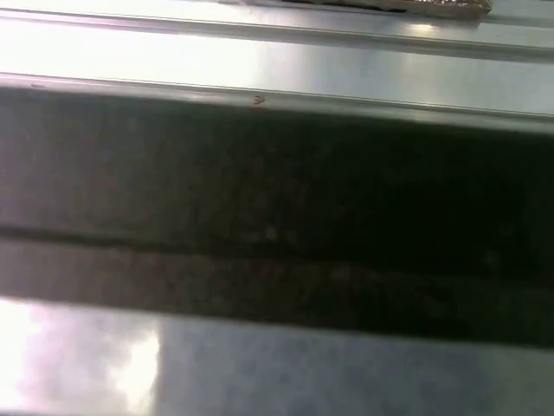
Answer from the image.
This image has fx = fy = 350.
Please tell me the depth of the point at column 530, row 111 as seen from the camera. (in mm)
194 mm
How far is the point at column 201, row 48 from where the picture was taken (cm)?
20.3 cm
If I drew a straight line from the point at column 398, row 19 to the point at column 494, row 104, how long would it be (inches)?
2.9 in
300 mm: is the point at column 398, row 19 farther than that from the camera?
no
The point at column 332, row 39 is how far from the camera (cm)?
20.2 cm
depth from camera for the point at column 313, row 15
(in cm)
20.3 cm
